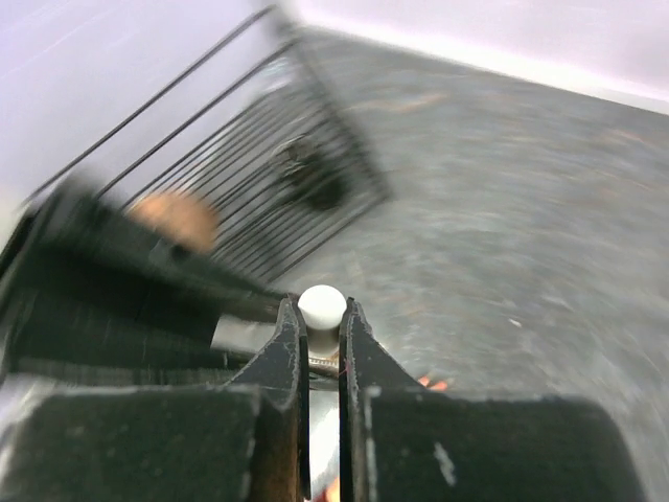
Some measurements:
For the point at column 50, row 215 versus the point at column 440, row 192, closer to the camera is the point at column 50, row 215.
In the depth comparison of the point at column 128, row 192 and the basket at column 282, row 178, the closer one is the basket at column 282, row 178.
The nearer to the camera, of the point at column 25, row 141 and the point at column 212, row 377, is the point at column 212, row 377.
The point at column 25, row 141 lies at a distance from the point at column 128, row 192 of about 7.3 inches.
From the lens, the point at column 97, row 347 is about 5.4 inches away.
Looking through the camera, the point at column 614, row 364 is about 18.8 inches away.
